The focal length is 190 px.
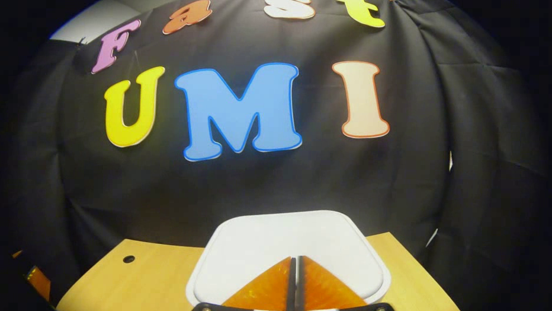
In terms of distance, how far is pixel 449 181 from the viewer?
0.49 meters

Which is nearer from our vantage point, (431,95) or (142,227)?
(431,95)

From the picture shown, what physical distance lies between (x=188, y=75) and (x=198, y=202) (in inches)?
17.84

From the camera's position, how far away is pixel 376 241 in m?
0.53

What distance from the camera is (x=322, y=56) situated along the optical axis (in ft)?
1.64

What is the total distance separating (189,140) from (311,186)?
400 mm

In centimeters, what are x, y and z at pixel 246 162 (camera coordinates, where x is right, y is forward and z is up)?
(-8.6, 53.9, -2.1)

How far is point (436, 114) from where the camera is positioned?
0.51 meters

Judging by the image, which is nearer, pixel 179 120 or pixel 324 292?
pixel 324 292

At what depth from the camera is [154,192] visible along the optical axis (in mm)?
549

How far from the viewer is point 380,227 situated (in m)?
0.58

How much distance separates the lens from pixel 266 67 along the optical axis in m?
0.50

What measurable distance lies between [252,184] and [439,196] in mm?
746

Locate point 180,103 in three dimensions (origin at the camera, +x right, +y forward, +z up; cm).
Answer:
(-29.5, 51.5, 18.9)

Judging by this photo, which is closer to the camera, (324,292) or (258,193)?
(324,292)

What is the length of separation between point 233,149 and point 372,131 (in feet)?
1.39

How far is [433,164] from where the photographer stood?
1.768 ft

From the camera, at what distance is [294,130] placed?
52.8 cm

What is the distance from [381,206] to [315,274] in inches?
23.01

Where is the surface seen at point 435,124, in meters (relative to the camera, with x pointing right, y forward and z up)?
(0.579, 0.515, 0.157)

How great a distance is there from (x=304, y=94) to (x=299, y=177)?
277mm
